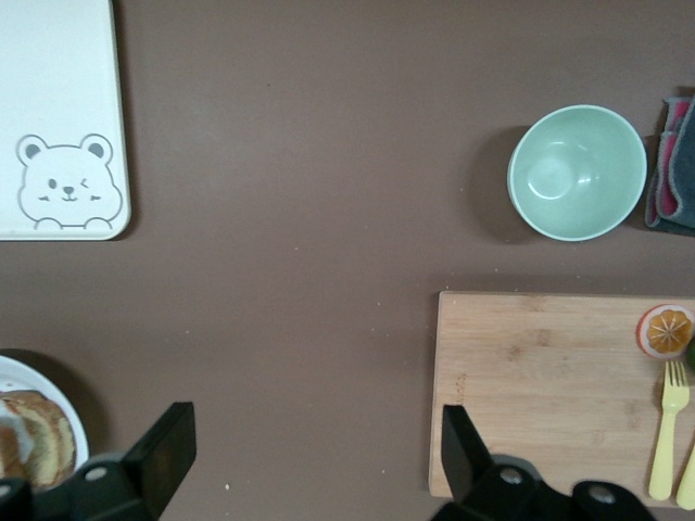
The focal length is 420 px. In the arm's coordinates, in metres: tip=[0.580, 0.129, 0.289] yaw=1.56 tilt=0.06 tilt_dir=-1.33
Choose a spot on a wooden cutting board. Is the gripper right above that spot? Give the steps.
Wooden cutting board: pixel (554, 379)
Spot straight below the gripper: (353, 281)
Offset right in the picture ≈ 0.214 m
Offset up in the picture ≈ -0.105 m
Picture right, in the arm's axes = (cos(yaw), sin(yaw)) = (cos(1.56), sin(1.56)) = (0.011, 1.000)
Picture up, in the arm's axes = (-sin(yaw), cos(yaw)) = (-1.000, 0.011)
Move = offset right · picture right + offset up · picture up = 0.214 · (0.011, 1.000) + (-0.105) · (-1.000, 0.011) = (0.107, 0.213) m
Goal = tip + move = (0.580, 0.129) + (0.107, 0.213) = (0.687, 0.342) m
Distance to move = √(0.107² + 0.213²) = 0.238 m
Lined up (within 0.02 m)? 0.238 ≥ 0.02, so no
